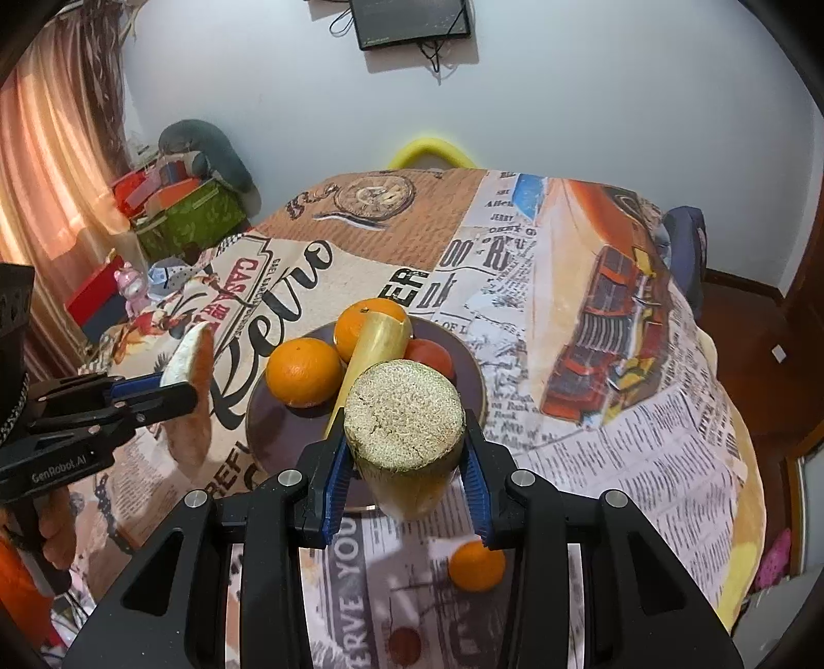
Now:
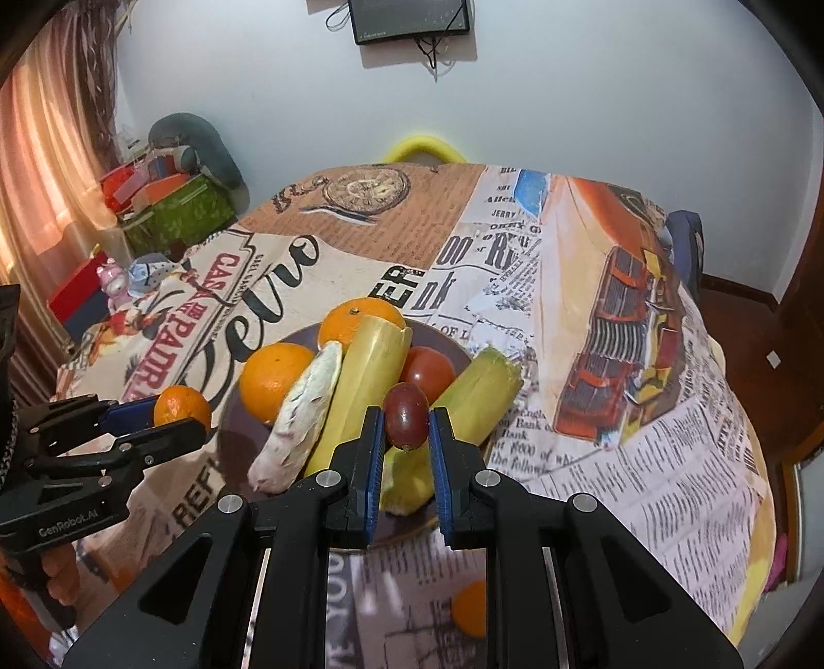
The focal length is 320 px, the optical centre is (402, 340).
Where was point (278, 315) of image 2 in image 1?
[297, 314]
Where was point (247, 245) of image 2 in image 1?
[265, 250]
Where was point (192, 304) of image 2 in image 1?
[216, 305]
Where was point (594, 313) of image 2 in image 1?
[583, 308]
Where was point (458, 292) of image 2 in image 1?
[458, 291]
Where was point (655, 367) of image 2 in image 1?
[638, 357]
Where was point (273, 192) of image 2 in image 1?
[287, 200]
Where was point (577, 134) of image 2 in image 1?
[579, 133]
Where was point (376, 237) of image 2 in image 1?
[384, 242]
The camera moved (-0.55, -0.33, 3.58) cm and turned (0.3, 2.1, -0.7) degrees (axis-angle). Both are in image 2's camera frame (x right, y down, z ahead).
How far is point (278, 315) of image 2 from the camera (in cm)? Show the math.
Match in image 1: (297, 314)
Lens distortion: small
With the camera's turn undone = (297, 314) rotated by (-0.3, -2.1, 0.7) degrees = (284, 314)
Parallax in x = 284 - 278 = 6 px, too small to triangulate
Estimated depth ≈ 31.0 cm
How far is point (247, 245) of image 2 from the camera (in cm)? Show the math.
Match in image 1: (265, 250)
Lens distortion: too large to triangulate
Estimated depth ≈ 40.6 cm
